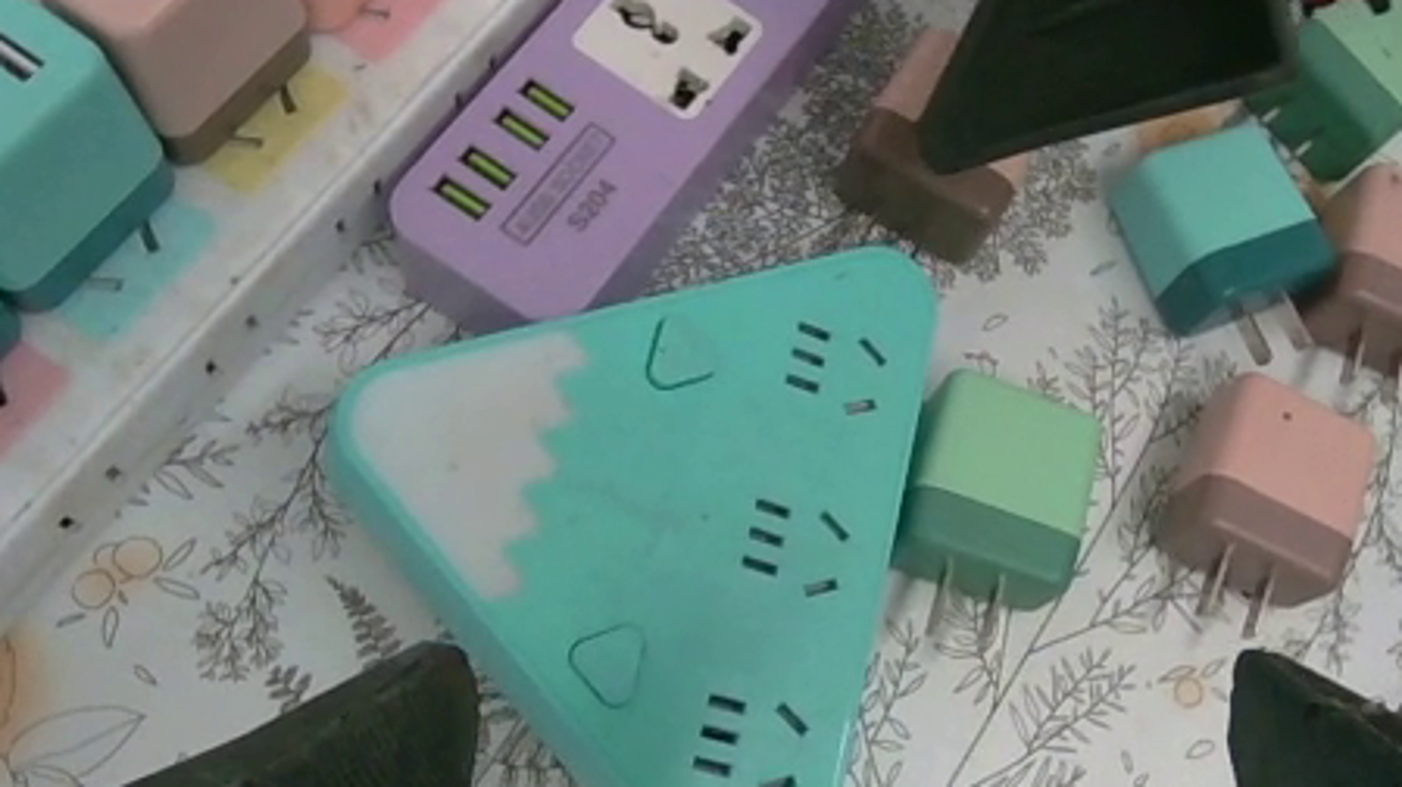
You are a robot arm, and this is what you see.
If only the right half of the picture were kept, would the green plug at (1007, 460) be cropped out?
No
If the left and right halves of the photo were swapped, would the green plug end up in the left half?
Yes
